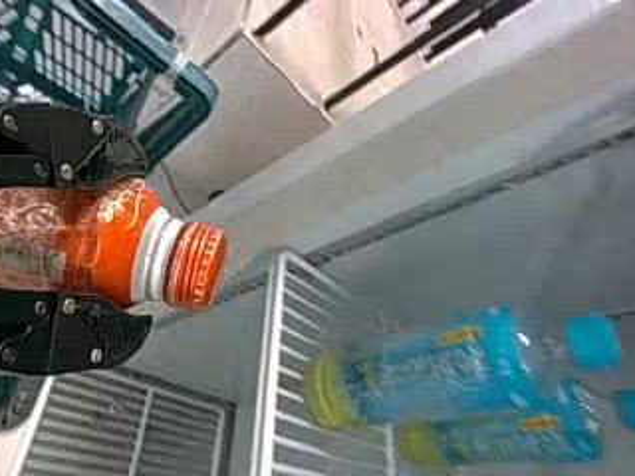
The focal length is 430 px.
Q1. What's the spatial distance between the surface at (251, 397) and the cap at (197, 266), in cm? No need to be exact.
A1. 71 centimetres

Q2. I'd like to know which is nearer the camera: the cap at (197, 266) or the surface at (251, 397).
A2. the cap at (197, 266)

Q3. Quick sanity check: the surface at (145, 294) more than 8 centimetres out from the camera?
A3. yes

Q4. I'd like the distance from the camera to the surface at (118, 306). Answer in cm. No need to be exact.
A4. 14 centimetres

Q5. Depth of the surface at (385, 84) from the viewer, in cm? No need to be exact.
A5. 167 centimetres

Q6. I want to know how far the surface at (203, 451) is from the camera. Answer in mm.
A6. 763 millimetres

